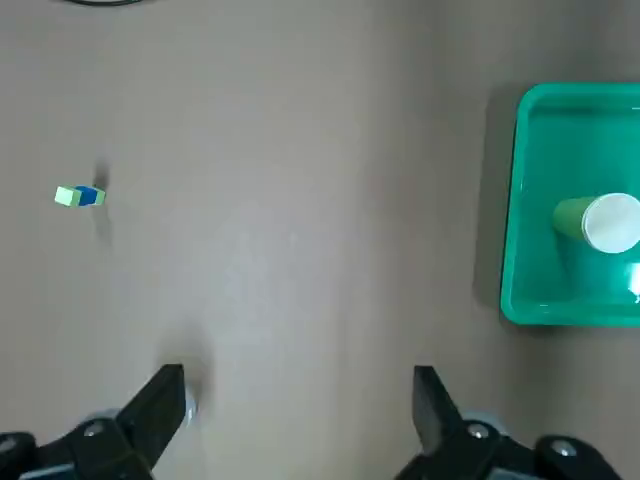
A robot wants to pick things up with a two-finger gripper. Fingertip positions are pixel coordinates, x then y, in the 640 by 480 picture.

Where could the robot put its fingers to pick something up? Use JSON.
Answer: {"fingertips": [[74, 219], [88, 173]]}

